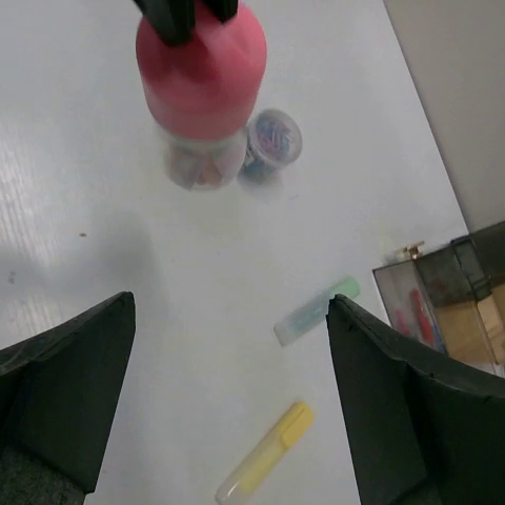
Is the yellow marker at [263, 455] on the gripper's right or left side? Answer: Right.
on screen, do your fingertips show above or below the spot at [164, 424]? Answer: Above.
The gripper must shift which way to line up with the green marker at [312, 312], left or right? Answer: Right.
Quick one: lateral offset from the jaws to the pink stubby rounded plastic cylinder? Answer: Left: 0.8 centimetres.
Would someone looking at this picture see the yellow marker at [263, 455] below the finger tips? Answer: Yes.
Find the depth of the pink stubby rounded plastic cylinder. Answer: 12.2 centimetres.
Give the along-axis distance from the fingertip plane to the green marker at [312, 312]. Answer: 14.9 centimetres.
